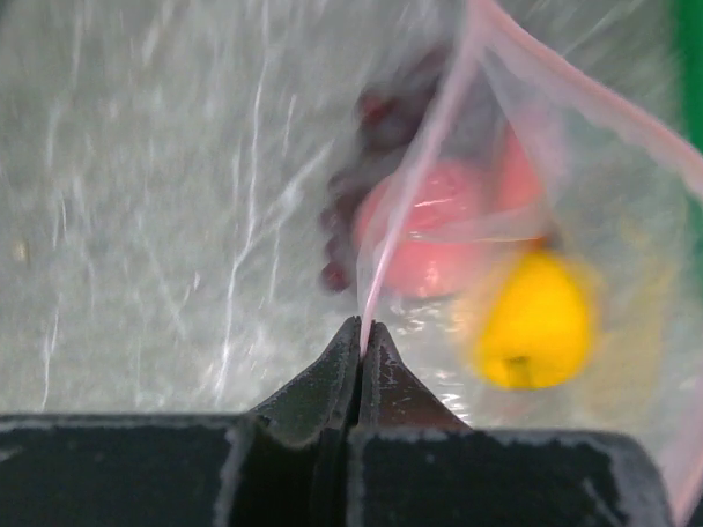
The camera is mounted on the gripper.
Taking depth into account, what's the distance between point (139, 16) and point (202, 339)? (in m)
0.227

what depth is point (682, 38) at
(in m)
0.319

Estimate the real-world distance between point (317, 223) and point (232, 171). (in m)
0.069

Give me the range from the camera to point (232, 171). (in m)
0.359

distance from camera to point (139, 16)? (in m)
0.340

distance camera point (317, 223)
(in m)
0.363

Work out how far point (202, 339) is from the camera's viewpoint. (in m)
0.388

